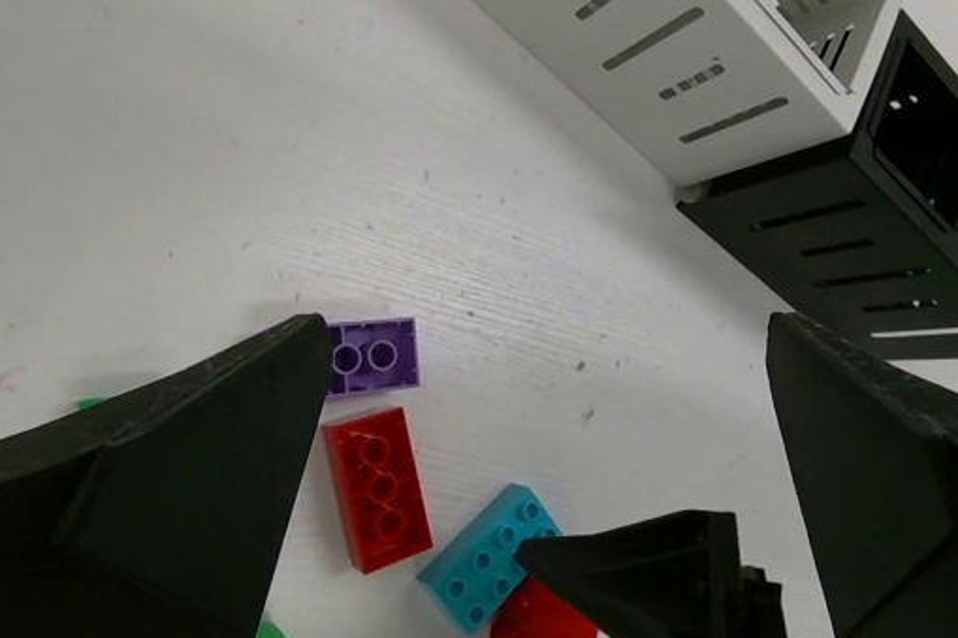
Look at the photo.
(1) Find: distance between gripper tips and the purple lego at (371, 350). Answer in inches. A rough figure will do. Answer in a sentence.
Solution: Measured at the fingertips, my distance to the purple lego at (371, 350) is 8 inches.
(2) The gripper tips — how far from the red lego at (381, 497), in inches? A rough figure will do. Answer in a sentence.
Solution: The distance from the fingertips to the red lego at (381, 497) is 8 inches.
